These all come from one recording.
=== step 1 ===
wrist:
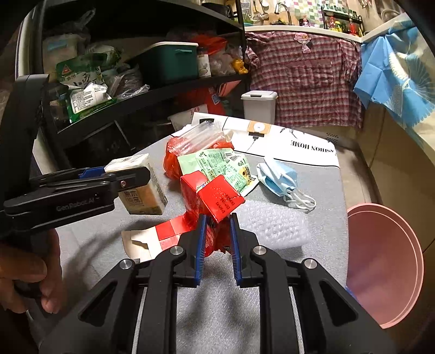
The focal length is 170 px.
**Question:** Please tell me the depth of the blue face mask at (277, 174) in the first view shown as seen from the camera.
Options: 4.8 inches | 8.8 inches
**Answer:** 8.8 inches

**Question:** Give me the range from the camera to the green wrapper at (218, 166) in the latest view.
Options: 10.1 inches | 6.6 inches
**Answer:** 10.1 inches

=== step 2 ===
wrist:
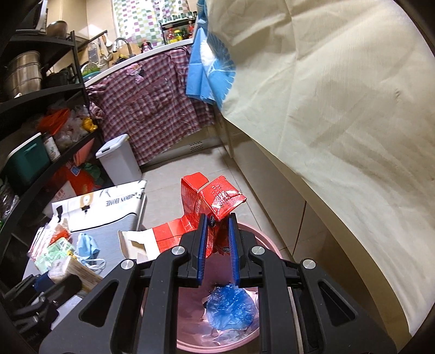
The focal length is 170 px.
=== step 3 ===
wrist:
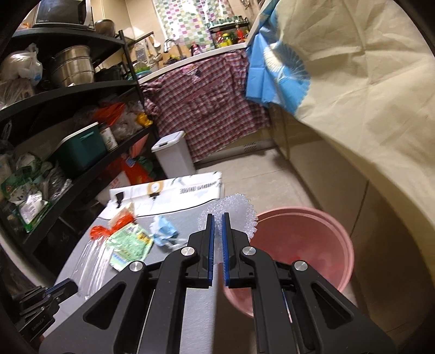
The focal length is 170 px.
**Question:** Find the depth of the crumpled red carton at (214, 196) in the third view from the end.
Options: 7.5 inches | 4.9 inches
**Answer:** 4.9 inches

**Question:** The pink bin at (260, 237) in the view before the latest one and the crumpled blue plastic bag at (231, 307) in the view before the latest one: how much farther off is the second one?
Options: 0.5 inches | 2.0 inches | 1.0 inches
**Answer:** 2.0 inches

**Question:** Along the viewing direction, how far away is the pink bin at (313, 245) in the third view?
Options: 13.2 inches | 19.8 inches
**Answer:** 13.2 inches

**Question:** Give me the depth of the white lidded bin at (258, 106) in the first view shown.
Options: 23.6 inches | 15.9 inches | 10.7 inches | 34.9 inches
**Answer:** 34.9 inches

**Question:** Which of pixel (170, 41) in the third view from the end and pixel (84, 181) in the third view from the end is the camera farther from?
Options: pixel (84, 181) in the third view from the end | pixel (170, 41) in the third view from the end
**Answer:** pixel (170, 41) in the third view from the end

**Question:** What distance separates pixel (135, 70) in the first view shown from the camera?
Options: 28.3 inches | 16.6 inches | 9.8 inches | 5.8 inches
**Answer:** 16.6 inches

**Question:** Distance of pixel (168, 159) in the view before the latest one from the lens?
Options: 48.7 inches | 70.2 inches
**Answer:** 48.7 inches

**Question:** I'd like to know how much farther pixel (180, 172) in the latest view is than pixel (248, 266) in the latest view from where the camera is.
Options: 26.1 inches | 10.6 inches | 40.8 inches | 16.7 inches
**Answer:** 40.8 inches

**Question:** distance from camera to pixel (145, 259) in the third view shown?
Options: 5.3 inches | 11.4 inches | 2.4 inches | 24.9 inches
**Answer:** 11.4 inches

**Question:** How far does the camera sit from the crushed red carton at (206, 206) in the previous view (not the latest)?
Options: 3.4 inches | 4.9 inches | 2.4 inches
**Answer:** 4.9 inches

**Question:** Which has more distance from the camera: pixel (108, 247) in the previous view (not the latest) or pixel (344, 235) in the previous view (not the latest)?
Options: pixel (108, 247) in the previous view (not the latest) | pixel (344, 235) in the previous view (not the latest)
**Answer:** pixel (108, 247) in the previous view (not the latest)

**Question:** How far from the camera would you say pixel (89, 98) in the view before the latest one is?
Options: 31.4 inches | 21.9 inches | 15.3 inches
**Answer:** 31.4 inches

